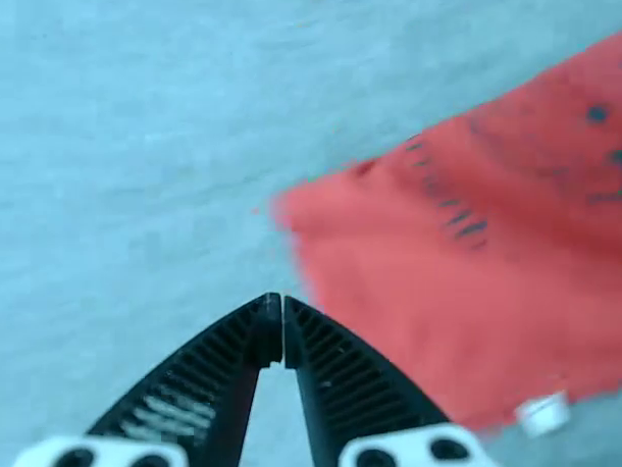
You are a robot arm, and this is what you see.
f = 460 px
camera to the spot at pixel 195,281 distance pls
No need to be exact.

28cm

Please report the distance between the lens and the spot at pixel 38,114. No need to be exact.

34cm

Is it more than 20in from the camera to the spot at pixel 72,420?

No

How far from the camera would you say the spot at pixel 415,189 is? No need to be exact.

24cm

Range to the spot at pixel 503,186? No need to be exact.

23cm

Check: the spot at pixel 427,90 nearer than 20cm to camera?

No

